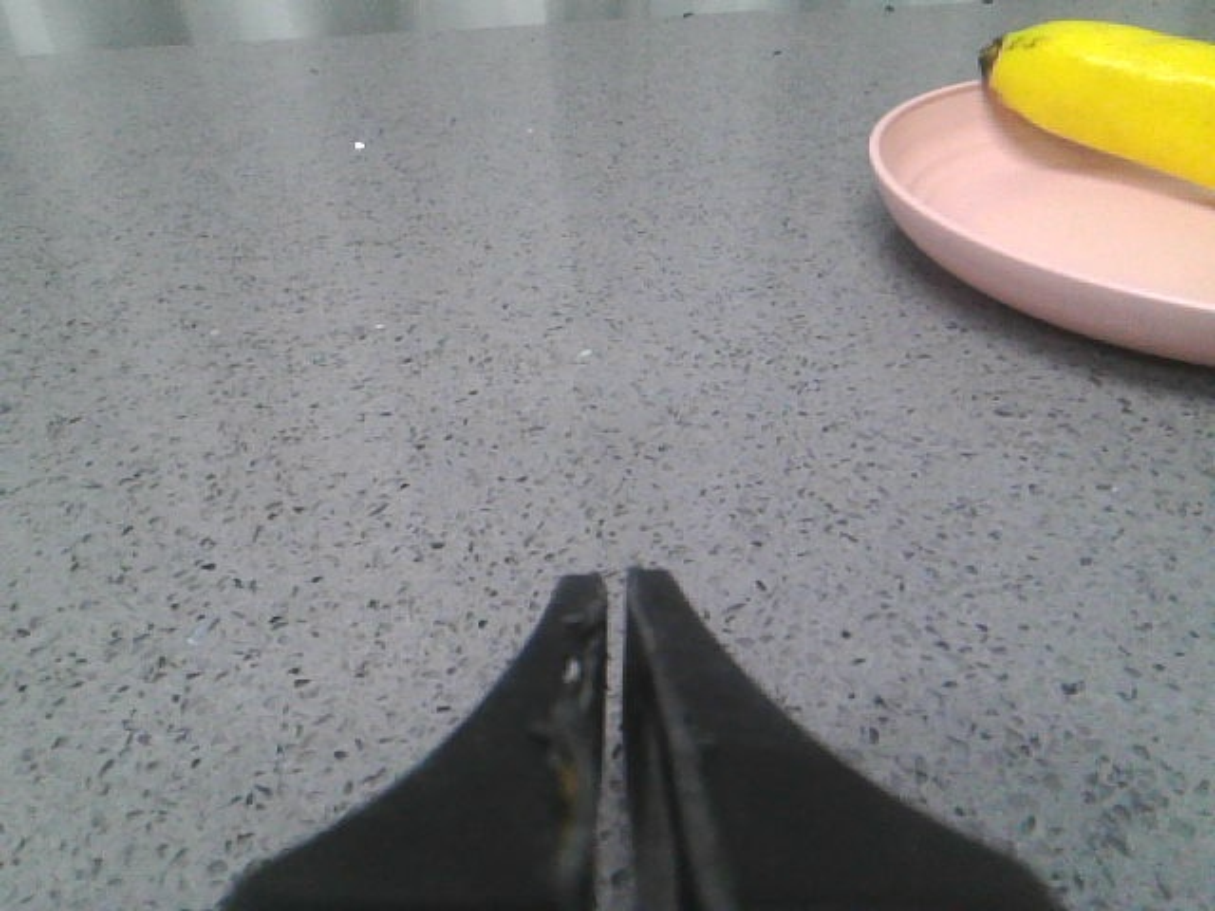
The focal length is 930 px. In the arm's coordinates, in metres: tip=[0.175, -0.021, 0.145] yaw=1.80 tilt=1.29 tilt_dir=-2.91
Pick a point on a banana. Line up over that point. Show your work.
Banana: pixel (1111, 88)
Where the gripper would land: (599, 862)
Gap right in the image ≈ 0.170 m
Gap up in the image ≈ 0.249 m
Image right, in the arm's axes = (cos(yaw), sin(yaw)) = (cos(1.80), sin(1.80)) = (-0.227, 0.974)
Image up, in the arm's axes = (-sin(yaw), cos(yaw)) = (-0.974, -0.227)
Move = gap right × image right + gap up × image up = 0.170 × (-0.227, 0.974) + 0.249 × (-0.974, -0.227) = (-0.281, 0.109) m
Target = tip + move = (0.175, -0.021) + (-0.281, 0.109) = (-0.106, 0.088) m
Length of the move = √((-0.281)² + 0.109²) = 0.301 m
Lined up before moving (within 0.02 m)? 0.301 ≥ 0.02, so no
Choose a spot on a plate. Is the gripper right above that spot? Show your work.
Plate: pixel (1026, 209)
Where the gripper would land: (599, 862)
Gap right in the image ≈ 0.147 m
Gap up in the image ≈ 0.235 m
Image right, in the arm's axes = (cos(yaw), sin(yaw)) = (cos(1.80), sin(1.80)) = (-0.227, 0.974)
Image up, in the arm's axes = (-sin(yaw), cos(yaw)) = (-0.974, -0.227)
Move = gap right × image right + gap up × image up = 0.147 × (-0.227, 0.974) + 0.235 × (-0.974, -0.227) = (-0.262, 0.090) m
Target = tip + move = (0.175, -0.021) + (-0.262, 0.090) = (-0.087, 0.069) m
Length of the move = √((-0.262)² + 0.090²) = 0.277 m
Lined up (within 0.02 m)? 0.277 ≥ 0.02, so no
